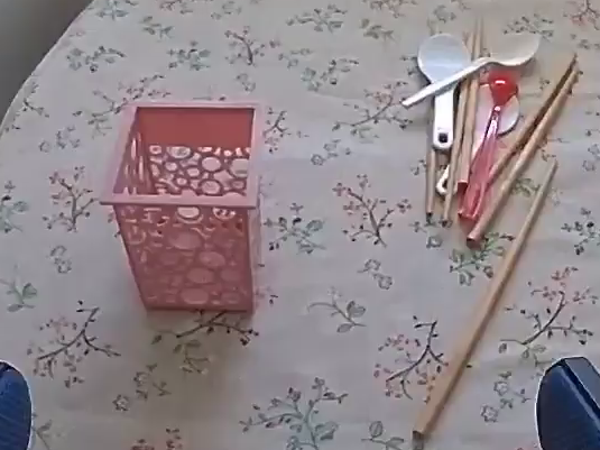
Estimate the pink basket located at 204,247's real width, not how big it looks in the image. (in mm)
approx. 74 millimeters
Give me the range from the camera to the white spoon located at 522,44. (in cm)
approx. 60.0 centimeters
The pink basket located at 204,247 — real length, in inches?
approx. 4.7 inches
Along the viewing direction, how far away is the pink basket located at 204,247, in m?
approx. 0.362 meters
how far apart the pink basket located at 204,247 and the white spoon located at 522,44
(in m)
approx. 0.385 meters
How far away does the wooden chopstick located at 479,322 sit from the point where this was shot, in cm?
approx. 39.0 centimeters
